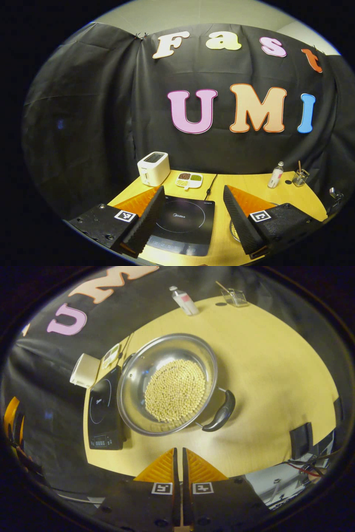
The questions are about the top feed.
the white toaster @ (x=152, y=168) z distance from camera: 57.6 cm
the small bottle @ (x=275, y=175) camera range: 41.3 cm
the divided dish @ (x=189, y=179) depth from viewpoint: 65.8 cm
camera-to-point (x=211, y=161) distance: 69.2 cm
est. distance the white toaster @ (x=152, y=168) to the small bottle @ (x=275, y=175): 64.9 cm
